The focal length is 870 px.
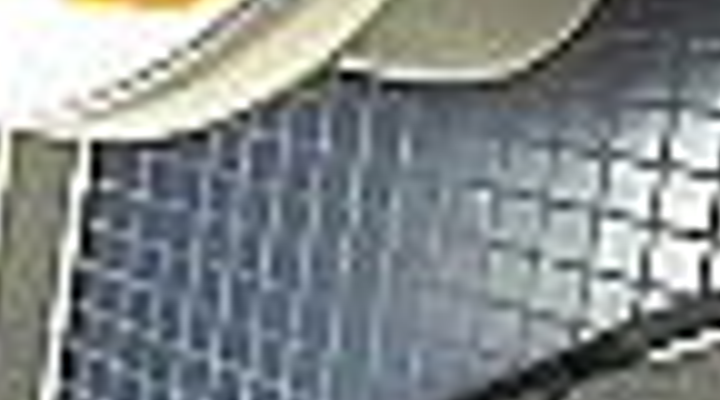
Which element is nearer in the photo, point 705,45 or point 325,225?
point 705,45

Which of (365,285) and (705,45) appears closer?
(705,45)

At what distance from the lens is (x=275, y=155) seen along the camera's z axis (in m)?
0.999

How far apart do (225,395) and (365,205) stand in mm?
292

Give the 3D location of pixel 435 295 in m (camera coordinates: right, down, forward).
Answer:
(0.077, 0.092, 0.872)

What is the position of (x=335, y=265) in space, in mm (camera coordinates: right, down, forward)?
(-22, 67, 951)

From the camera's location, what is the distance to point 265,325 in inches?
39.87

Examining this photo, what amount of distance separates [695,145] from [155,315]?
27.23 inches

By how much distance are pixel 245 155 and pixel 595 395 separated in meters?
0.617

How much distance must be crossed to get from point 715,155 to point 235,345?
0.588 metres

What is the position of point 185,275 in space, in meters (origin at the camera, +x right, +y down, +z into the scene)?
(-0.198, 0.085, 1.089)

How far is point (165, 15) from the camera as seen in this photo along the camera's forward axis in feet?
1.353

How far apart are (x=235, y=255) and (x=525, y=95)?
0.408 metres

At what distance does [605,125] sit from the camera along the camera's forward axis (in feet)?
2.472

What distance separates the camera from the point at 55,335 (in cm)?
122.2

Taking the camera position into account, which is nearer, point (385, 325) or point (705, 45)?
point (705, 45)

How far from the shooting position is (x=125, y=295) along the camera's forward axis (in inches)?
45.49

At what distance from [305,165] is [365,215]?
0.097 meters

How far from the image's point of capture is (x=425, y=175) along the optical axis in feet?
2.876

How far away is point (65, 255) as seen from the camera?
1212 millimetres

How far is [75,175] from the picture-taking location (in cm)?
119.6
